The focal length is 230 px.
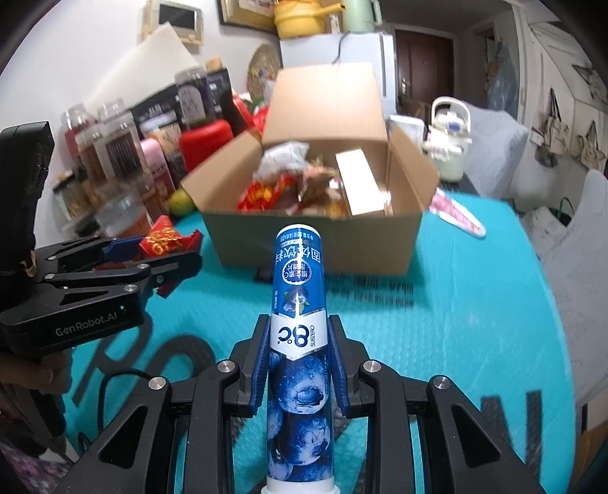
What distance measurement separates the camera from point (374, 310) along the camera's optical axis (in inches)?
8.74

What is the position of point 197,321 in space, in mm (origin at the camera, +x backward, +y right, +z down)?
(-232, -111, 68)

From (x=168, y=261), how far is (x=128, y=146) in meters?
0.274

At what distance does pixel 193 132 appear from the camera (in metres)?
0.320

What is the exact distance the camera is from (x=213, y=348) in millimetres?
206

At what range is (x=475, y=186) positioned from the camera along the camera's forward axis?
479mm

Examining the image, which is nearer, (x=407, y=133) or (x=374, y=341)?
(x=374, y=341)

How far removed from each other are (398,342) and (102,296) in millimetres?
221

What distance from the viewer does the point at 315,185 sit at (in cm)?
34.5

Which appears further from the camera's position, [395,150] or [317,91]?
[317,91]

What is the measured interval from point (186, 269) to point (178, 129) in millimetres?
397

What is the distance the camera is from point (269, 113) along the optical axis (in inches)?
15.84

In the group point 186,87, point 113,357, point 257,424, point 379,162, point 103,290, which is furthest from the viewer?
point 379,162

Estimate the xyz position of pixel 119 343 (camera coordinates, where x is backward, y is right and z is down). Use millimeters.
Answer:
(-209, -219, 103)

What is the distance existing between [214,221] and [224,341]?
126 mm

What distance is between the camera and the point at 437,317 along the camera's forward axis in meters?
0.205

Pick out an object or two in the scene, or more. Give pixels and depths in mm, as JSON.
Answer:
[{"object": "open cardboard box", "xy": [361, 244], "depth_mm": 224}, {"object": "blue tube", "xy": [298, 342], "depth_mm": 94}]

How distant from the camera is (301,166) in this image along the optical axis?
0.318 metres
